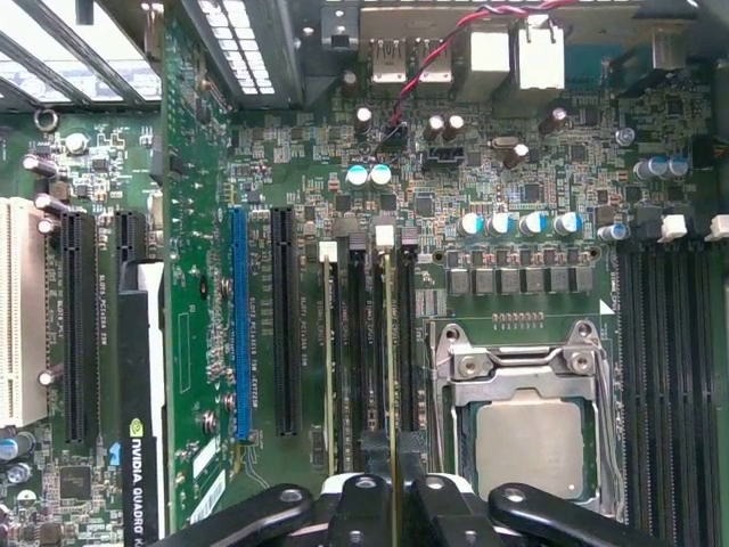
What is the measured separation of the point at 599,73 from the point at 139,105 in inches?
7.53

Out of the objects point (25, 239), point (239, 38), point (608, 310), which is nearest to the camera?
point (239, 38)

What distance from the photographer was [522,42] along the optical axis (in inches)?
6.33

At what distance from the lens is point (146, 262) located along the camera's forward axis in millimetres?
123

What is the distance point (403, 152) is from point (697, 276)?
136 millimetres

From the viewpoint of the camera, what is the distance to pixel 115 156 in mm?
184

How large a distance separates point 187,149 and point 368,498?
104 mm

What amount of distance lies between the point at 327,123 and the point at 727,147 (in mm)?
162

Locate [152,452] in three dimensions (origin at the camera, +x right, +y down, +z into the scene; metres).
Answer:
(-0.053, 0.044, 0.114)

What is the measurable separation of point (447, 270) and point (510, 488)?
0.308 ft

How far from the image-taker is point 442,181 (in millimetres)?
189

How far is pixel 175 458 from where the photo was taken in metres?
0.114

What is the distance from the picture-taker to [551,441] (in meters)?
0.181

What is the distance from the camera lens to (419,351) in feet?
0.612

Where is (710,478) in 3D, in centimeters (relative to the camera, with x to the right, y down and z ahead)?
(14.6, 8.3, 18.8)

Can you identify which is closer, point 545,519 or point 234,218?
point 545,519

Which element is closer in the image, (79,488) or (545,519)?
(545,519)

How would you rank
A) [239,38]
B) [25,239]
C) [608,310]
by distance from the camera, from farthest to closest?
[608,310], [25,239], [239,38]

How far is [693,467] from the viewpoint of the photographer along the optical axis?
188 millimetres

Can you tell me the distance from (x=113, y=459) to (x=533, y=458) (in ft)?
0.533

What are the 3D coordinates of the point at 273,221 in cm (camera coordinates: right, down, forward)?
(-3.4, -2.3, 17.5)

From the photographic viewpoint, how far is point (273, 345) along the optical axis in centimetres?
18.2
